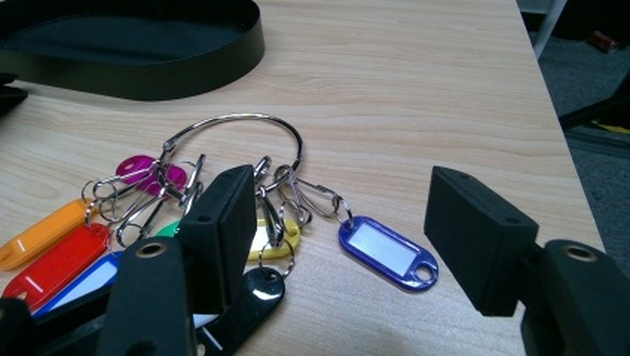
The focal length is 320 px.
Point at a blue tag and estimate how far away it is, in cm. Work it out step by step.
Location: (387, 252)
Endpoints: (340, 224), (436, 282)
Apparent size = √((436 − 340)² + (282 − 224)²) = 112 px
Physical size ≈ 4.8 cm
Depth = focal length × physical size / apparent size = 320 × 4.8 / 112 = 13.7 cm
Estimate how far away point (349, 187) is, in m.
0.178
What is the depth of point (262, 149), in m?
0.203
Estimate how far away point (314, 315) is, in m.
0.130
